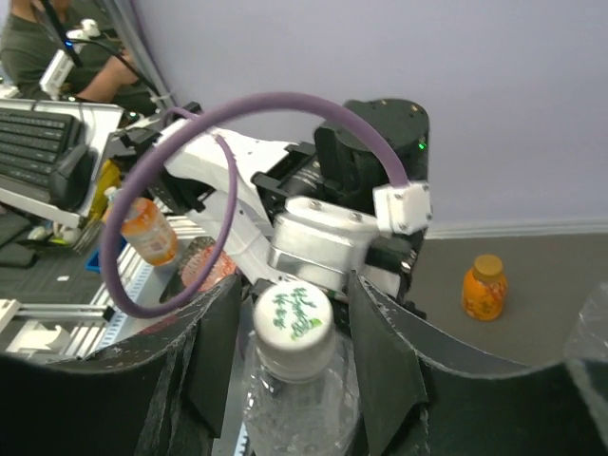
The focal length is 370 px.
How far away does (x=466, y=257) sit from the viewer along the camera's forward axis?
0.71 meters

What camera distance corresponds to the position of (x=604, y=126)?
0.61 meters

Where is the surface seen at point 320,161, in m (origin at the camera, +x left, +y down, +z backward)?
(-0.012, -0.048, -0.258)

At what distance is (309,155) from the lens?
330 mm

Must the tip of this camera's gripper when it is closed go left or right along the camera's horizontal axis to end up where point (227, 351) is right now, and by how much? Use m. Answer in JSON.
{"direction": "left", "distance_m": 0.021}

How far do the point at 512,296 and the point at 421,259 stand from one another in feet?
0.56

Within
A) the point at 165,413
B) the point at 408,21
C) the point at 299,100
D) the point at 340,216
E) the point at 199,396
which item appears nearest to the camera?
the point at 165,413

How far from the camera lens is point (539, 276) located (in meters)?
0.65

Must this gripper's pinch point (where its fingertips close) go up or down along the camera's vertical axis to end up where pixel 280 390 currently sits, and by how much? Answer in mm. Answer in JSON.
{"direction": "down", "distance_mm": 46}

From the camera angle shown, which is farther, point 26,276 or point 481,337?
point 26,276

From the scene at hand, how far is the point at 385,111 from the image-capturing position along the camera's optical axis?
226mm

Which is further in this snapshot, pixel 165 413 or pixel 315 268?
pixel 315 268

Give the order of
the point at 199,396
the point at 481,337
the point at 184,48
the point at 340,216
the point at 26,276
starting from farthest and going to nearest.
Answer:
1. the point at 26,276
2. the point at 184,48
3. the point at 481,337
4. the point at 340,216
5. the point at 199,396

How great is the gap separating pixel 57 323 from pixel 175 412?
3.176 feet

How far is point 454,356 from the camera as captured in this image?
72 millimetres

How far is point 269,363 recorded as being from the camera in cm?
14.3

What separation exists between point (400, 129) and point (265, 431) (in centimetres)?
17.1

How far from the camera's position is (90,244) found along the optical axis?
235.2cm

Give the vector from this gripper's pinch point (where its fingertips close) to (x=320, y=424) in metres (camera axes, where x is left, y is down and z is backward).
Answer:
(-0.011, 0.066, -0.017)

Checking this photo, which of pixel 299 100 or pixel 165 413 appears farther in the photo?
pixel 299 100

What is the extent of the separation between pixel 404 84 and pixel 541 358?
0.48 metres

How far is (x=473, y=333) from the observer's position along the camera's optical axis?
610mm

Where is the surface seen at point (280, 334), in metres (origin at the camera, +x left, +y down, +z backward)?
(0.008, 0.037, -0.132)

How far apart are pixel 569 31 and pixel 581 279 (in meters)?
0.39

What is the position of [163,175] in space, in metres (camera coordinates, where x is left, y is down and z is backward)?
(0.168, -0.067, -0.446)

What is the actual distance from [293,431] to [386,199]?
11.1cm

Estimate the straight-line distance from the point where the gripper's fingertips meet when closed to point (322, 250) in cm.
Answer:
1.8
